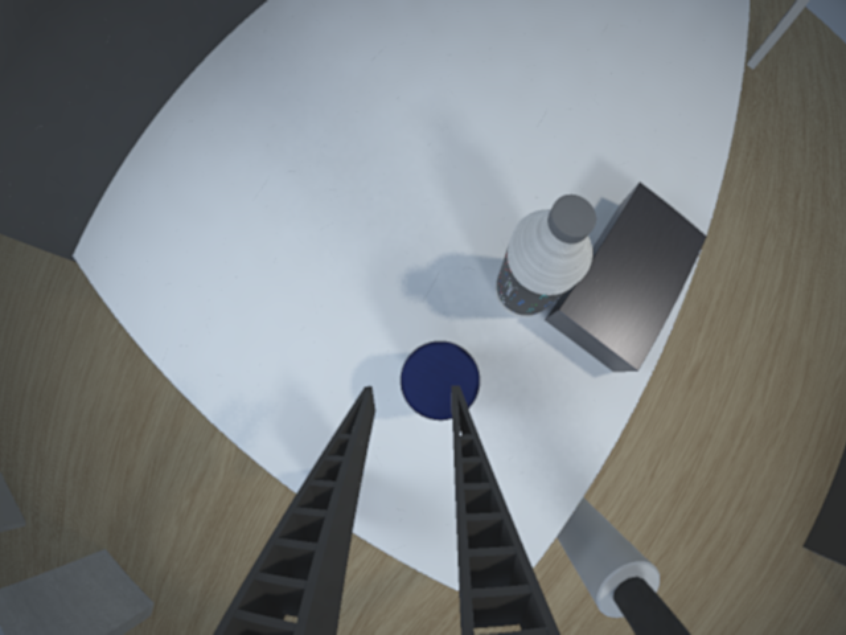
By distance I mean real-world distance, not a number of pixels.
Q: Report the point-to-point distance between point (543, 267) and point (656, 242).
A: 0.19m.
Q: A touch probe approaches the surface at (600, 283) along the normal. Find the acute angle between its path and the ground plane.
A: 90°.
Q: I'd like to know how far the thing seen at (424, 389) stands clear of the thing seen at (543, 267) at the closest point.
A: 0.07m.
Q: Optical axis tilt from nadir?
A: 11°.
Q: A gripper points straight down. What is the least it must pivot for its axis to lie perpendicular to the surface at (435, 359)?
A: 0°.
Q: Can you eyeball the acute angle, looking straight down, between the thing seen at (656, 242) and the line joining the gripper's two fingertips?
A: 52°.
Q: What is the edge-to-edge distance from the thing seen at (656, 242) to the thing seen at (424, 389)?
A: 0.10m.
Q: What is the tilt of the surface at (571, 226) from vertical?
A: 89°.
